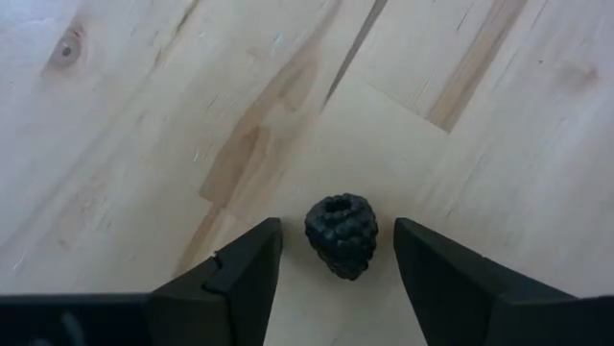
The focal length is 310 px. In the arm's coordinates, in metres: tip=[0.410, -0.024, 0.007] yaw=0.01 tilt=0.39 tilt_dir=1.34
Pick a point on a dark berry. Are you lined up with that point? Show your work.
Dark berry: pixel (340, 220)
Going straight down, the gripper lands at: (338, 230)
Gap right in the picture ≈ -0.003 m
Gap up in the picture ≈ 0.005 m
Picture right, in the arm's axes = (cos(yaw), sin(yaw)) = (cos(0.01), sin(0.01)) = (1.000, 0.010)
Picture up, in the arm's axes = (-sin(yaw), cos(yaw)) = (-0.010, 1.000)
Move = gap right × picture right + gap up × picture up = -0.003 × (1.000, 0.010) + 0.005 × (-0.010, 1.000) = (-0.003, 0.005) m
Target = tip + move = (0.410, -0.024) + (-0.003, 0.005) = (0.407, -0.019) m
Distance to move = √((-0.003)² + 0.005²) = 0.006 m
Lined up (within 0.02 m)? 0.006 < 0.02, so yes
